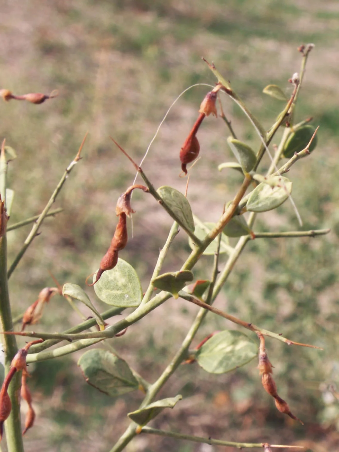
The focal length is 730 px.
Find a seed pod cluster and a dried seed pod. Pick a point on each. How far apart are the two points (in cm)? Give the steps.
Seed pod cluster: at (119, 232), depth ≈ 15.1 cm
Dried seed pod: at (29, 401), depth ≈ 17.4 cm
Difference in the image plane ≈ 4.7 cm
Depth difference = 17.4 − 15.1 = 2.3 cm
Total distance = √(difference in the image plane² + depth difference²) = √(4.7² + 2.3²) = 5.2 cm
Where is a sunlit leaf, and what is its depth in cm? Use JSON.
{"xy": [107, 372], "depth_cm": 18.6}
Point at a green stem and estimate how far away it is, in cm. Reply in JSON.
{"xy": [211, 440], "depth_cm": 17.1}
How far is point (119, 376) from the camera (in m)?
0.188
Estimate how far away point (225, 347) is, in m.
0.184
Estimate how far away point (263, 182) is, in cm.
14.9
